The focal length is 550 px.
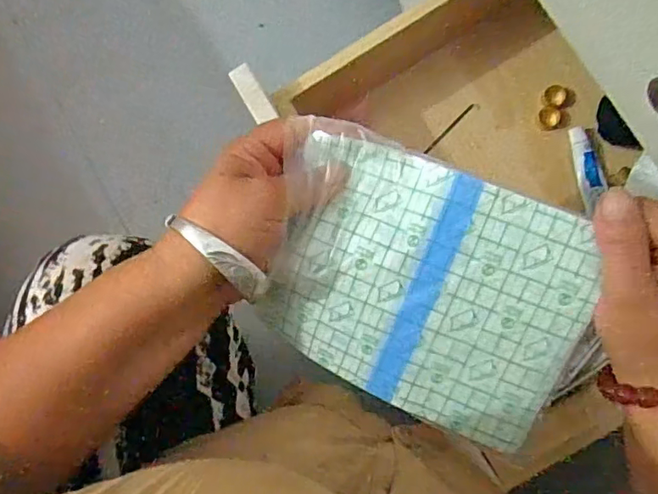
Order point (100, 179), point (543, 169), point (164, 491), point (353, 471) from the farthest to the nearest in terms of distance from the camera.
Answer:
point (100, 179), point (543, 169), point (353, 471), point (164, 491)

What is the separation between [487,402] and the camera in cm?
29.2

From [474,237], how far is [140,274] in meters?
0.164

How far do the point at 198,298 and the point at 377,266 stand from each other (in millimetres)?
92

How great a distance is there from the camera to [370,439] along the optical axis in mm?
300

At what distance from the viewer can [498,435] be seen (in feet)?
0.972

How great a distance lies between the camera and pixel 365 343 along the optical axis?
297 mm

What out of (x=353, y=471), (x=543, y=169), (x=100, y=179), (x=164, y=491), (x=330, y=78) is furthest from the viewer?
(x=100, y=179)

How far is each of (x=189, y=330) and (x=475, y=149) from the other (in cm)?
33.5

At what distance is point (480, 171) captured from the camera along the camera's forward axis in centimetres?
50.6

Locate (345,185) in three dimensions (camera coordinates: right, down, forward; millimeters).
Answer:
(9, -33, 293)

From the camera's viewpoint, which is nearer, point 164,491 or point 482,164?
point 164,491

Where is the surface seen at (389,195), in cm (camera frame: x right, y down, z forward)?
(3.2, -2.7, 28.7)

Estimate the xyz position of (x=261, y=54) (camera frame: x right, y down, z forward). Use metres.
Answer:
(-0.089, -0.253, 0.720)

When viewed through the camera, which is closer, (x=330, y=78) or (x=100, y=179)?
(x=330, y=78)

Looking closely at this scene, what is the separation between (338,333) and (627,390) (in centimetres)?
14.8

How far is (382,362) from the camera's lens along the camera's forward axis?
0.978 feet

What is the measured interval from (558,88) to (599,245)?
28.6 cm

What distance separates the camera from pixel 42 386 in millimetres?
244

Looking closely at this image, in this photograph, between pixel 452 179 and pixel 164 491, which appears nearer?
pixel 164 491

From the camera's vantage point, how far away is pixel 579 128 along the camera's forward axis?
49.2 cm

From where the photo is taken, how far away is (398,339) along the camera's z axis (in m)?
0.292

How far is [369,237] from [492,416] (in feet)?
0.384
